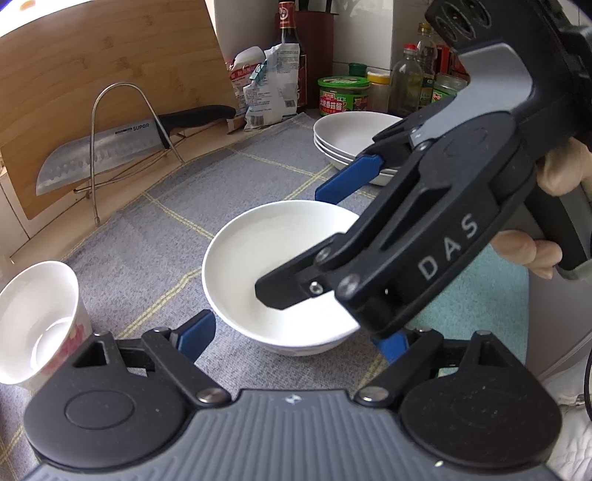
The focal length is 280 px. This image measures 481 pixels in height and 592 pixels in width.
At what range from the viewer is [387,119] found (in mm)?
375

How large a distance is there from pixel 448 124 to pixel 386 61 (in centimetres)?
53.6

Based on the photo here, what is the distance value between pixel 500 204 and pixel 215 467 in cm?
9.6

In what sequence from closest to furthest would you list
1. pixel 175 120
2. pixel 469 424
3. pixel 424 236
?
1. pixel 469 424
2. pixel 424 236
3. pixel 175 120

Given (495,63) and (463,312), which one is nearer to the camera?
(495,63)

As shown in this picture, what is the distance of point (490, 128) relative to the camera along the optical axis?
68 millimetres

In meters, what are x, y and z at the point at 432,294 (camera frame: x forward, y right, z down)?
(0.071, 0.040, 0.013)

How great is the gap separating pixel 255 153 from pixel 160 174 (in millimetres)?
143

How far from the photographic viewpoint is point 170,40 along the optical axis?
285mm

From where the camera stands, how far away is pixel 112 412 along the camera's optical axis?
4.4cm

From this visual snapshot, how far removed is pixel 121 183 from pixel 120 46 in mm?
204

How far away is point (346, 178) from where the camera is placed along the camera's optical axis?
186mm

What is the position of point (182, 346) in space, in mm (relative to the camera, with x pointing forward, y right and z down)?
(105, -47, 42)

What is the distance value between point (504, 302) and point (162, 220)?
350mm

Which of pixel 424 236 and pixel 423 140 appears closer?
pixel 424 236

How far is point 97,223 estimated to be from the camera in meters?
0.273

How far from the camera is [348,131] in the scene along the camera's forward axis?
0.374m

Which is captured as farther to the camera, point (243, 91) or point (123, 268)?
point (243, 91)

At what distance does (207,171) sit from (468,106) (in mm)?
323

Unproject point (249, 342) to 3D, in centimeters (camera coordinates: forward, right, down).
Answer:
(17.7, -3.0, 6.4)

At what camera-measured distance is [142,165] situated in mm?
369

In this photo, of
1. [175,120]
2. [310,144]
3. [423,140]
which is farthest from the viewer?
[310,144]

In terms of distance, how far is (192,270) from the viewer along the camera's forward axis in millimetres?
223
